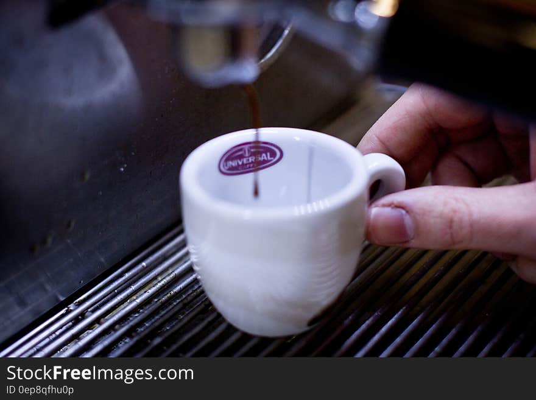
How much distance separates the camera from the cup rim at (274, 210)? Tell me briefly.

It's roughly 294 mm from the lens.

Depth of the white ceramic espresso cup at (279, 224) from the viewer? Tell me briefly.

About 294 mm.

Which is farther out, the purple oval logo on cup at (250, 157) or the point at (447, 63)? Tell me briefly.

That would be the purple oval logo on cup at (250, 157).

Length of the straight line joining the white ceramic espresso cup at (279, 224) and the cup rim at (274, 210)? Tell me briefly.

Roughly 5 mm.

Tell me how far into the scene the espresso stream at (257, 127) sits, measured from the camera. Tell me briefly.

It's roughly 324 mm from the lens.

what is distance of the point at (488, 234) to the camera
Tell me briefly.

Estimated at 332 mm.

